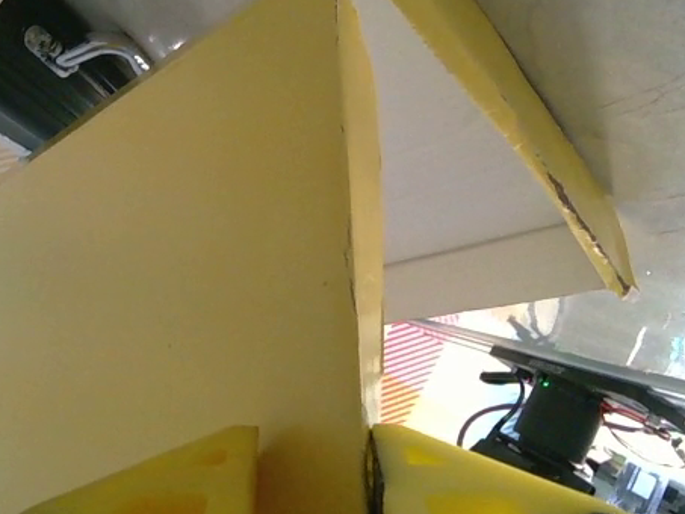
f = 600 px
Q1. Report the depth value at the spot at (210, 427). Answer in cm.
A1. 10.7cm

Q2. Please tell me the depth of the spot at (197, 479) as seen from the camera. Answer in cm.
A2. 7.3cm

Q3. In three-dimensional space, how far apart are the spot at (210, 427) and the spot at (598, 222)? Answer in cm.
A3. 13.3cm

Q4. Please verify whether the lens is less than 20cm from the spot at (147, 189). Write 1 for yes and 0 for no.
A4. 1

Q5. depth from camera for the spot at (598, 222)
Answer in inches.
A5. 7.2in

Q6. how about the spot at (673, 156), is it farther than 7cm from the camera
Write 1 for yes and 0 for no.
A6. 1

